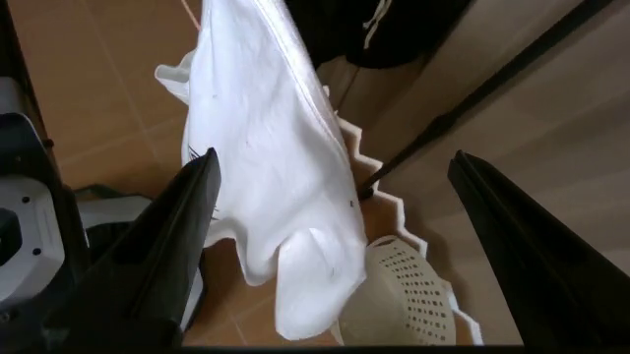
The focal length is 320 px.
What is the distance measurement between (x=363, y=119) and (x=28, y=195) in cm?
115.7

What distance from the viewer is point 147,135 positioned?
127.4cm

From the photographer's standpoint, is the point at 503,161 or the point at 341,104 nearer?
the point at 503,161

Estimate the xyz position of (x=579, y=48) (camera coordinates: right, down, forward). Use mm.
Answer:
(472, -226, 553)

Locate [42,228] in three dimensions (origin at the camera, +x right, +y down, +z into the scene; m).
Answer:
(-0.286, 0.055, 0.335)

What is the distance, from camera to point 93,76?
1.29 meters

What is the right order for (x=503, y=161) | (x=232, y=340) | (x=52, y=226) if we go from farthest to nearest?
1. (x=232, y=340)
2. (x=503, y=161)
3. (x=52, y=226)

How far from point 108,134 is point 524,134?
139.2cm

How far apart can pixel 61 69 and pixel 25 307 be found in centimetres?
131.0

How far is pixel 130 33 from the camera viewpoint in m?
1.37

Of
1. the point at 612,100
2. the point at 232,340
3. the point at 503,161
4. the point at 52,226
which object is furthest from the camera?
the point at 232,340

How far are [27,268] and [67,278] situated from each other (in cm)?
4.0

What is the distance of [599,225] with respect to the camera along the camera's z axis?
0.65m

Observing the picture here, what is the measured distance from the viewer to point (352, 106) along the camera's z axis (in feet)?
4.49

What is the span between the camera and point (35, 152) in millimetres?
358

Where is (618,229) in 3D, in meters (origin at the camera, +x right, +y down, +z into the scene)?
(0.606, 0.105, 0.617)

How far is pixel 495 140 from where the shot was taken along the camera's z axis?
813mm

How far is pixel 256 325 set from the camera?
116.3 cm

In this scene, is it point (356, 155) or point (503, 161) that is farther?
point (356, 155)

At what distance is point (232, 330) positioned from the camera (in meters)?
1.14

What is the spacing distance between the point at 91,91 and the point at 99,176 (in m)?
0.36

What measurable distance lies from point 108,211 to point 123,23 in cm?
90.9

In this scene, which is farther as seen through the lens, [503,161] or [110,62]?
[110,62]
